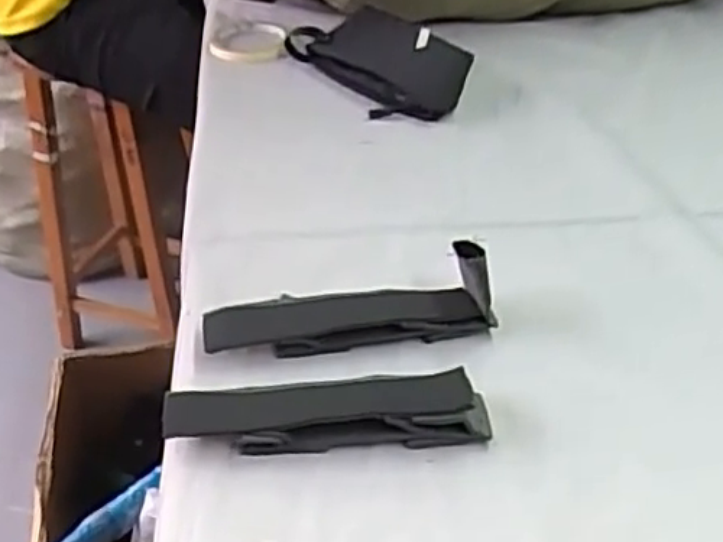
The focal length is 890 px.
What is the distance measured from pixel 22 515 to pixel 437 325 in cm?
106.2

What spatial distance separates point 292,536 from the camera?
0.47 metres

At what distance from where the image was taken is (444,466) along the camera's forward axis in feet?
1.71

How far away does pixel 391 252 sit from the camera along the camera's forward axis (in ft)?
2.35

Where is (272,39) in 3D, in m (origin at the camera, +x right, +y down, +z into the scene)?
(-0.100, -0.250, 1.043)

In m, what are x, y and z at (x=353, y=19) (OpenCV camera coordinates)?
(-0.010, -0.260, 1.003)

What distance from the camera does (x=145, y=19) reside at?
1.18m

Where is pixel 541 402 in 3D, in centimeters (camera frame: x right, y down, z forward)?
(11.5, 8.6, 56.6)

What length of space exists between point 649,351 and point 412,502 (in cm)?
21.6

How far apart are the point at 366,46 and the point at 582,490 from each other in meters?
0.59

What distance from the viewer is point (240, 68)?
1.01m

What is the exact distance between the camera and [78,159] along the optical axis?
1.79 metres

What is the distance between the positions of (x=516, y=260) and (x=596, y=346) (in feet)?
0.35

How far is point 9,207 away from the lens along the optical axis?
72.49 inches

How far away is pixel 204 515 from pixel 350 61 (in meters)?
0.59

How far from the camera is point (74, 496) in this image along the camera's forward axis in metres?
1.25

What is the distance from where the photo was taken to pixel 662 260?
0.70 meters

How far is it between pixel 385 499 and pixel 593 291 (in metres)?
0.26
